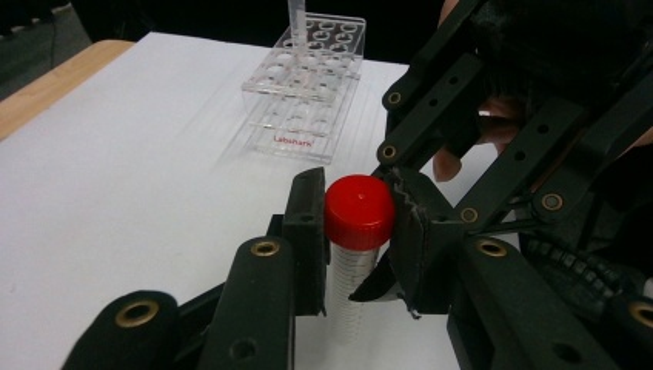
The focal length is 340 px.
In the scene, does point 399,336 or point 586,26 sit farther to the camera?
point 399,336

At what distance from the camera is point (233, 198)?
0.961 feet

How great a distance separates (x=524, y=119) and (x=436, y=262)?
10.9 cm

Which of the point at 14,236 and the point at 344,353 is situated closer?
the point at 344,353

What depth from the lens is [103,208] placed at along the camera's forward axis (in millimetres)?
283

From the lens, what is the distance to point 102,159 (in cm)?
32.3

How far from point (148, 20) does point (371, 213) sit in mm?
1561

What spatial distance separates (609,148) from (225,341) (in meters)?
0.103

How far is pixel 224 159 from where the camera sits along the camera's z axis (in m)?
0.325

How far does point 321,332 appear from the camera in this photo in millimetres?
218

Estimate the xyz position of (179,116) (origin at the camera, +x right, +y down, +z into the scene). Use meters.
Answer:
(-0.163, -0.077, 0.369)

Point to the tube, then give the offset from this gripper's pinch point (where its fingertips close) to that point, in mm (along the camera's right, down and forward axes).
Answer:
(354, 255), offset (-2, 11, -25)

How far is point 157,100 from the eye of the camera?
38.7 cm

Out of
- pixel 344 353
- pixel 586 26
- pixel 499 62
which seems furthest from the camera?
pixel 344 353

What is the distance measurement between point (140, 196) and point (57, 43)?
81.50 inches

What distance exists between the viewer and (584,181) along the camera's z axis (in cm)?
9.2

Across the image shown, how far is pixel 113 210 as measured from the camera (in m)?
0.282

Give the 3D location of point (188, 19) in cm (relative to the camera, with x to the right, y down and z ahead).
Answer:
(-51.5, -62.2, 124.1)
